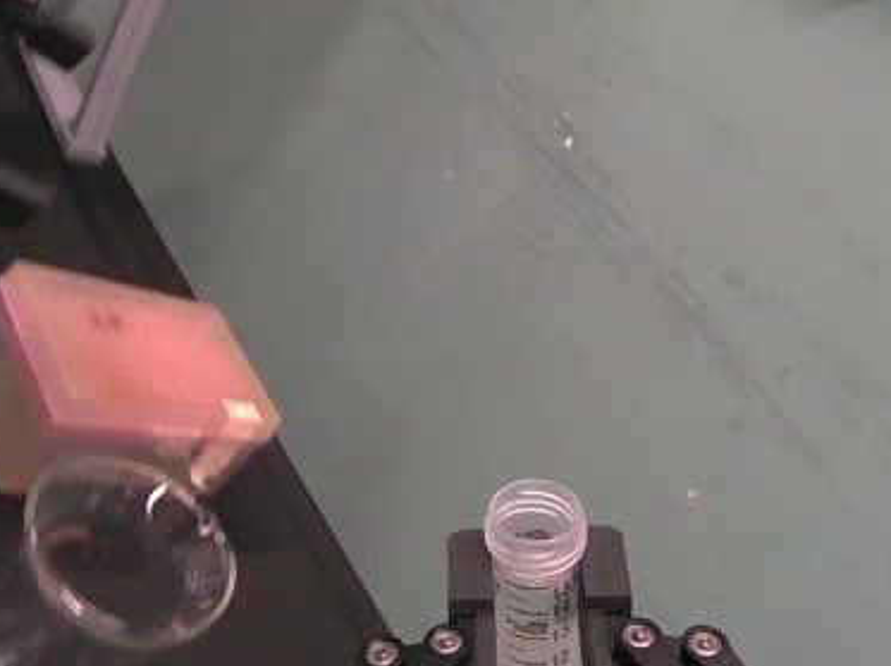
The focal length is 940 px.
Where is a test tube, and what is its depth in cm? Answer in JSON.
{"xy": [536, 523], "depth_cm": 15.2}
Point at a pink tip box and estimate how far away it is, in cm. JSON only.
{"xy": [75, 364], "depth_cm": 37.5}
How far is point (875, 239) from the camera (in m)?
0.719
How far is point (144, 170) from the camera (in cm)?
118.8
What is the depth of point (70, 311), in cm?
39.7
